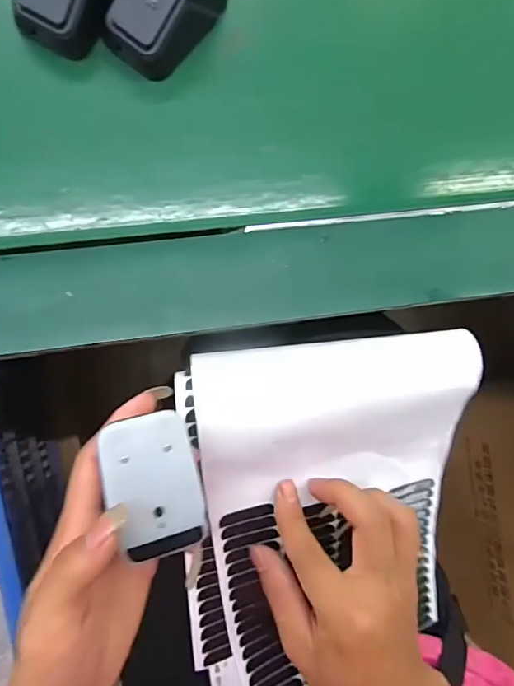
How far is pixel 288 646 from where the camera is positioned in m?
0.29

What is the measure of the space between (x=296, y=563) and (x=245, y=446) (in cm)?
7.3

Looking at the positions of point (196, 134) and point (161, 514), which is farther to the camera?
point (196, 134)

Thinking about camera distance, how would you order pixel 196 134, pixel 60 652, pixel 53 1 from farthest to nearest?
pixel 196 134, pixel 53 1, pixel 60 652

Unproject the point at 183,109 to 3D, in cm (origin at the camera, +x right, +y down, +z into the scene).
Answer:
(-19.3, -60.1, 125.5)

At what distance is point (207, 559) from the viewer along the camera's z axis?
1.004 ft

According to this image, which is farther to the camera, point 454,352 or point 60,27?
point 454,352

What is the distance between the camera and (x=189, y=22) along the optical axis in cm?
25.9

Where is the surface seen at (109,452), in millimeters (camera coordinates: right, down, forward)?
(-70, 52, 227)

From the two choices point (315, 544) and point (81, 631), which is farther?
point (315, 544)

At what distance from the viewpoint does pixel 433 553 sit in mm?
372

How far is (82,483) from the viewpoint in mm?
242

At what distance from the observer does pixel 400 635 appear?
283mm

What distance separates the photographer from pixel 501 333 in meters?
0.91

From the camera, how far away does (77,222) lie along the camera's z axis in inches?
10.25

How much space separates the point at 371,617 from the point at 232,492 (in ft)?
0.33

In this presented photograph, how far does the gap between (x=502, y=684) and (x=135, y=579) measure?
0.34m

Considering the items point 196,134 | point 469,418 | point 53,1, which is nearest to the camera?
point 53,1

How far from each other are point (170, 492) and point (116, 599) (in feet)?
0.22

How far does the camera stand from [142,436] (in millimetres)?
234

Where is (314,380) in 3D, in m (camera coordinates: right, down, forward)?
(0.035, 0.024, 0.307)

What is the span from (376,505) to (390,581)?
0.04 metres

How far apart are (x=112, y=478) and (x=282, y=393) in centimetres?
11.8
